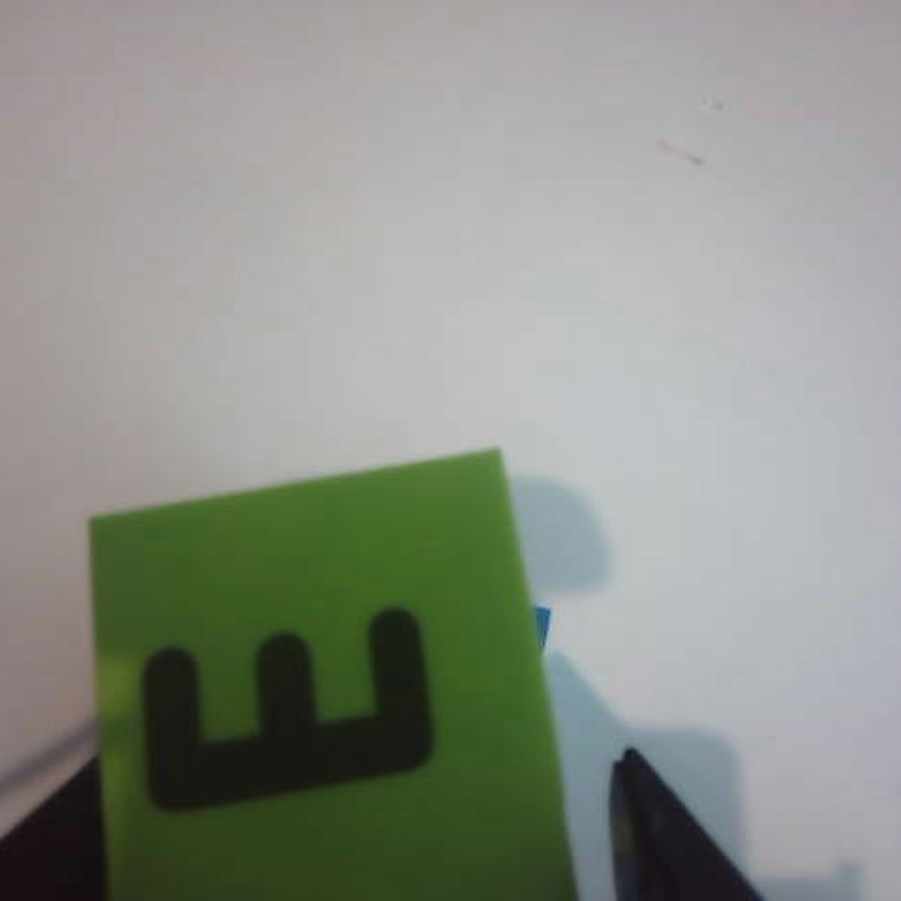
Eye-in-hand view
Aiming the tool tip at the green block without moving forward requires 0.5 cm left and 0.8 cm up.
